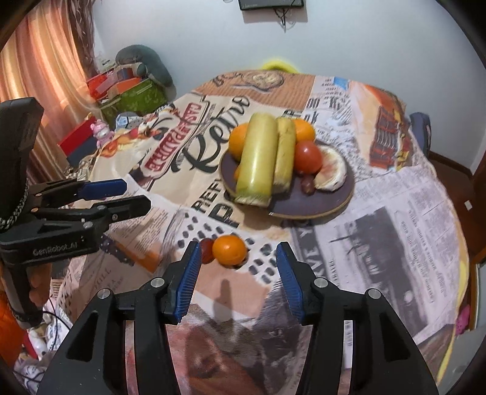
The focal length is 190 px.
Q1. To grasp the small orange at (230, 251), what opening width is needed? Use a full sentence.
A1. From the image, the width of the small orange at (230, 251) is estimated at 3.3cm.

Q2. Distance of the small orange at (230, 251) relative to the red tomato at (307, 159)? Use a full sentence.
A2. The segment joining the red tomato at (307, 159) and the small orange at (230, 251) has a length of 15.4cm.

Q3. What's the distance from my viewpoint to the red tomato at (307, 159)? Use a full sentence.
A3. The estimated depth of the red tomato at (307, 159) from the camera is 23.2cm.

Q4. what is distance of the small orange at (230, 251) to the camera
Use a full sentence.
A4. Measured from the camera, the small orange at (230, 251) is 17.5cm away.

